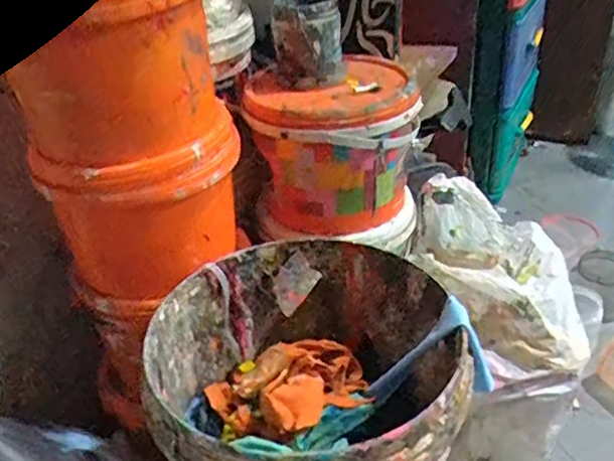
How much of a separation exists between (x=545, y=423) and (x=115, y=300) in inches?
21.28

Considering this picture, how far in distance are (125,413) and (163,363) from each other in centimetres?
23.1

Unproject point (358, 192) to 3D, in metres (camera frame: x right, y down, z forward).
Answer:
(0.062, -0.045, 0.739)

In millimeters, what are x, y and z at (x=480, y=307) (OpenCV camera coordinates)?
(224, 99, 799)

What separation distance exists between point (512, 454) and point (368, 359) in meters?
0.256

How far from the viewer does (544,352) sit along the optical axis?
74.9 centimetres

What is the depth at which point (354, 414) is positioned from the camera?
2.083 ft

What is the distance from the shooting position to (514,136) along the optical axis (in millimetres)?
1408

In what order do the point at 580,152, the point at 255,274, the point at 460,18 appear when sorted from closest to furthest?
the point at 255,274 → the point at 460,18 → the point at 580,152

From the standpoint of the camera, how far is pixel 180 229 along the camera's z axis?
2.169ft

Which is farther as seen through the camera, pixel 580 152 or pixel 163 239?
pixel 580 152

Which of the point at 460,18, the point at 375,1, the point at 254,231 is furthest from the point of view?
the point at 460,18

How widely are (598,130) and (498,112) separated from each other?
40.5cm

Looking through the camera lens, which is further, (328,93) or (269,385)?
(328,93)

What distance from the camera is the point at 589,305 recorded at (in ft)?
3.419

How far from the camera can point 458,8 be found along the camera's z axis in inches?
47.46

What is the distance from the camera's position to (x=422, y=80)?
1183 mm

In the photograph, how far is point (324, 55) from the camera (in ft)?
2.420

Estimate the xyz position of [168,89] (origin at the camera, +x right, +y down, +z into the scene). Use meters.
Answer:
(-0.131, -0.134, 0.587)

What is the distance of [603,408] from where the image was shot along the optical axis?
93.9 cm

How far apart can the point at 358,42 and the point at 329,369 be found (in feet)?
1.476

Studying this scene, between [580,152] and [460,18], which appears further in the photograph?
[580,152]

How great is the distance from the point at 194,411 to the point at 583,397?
23.96 inches
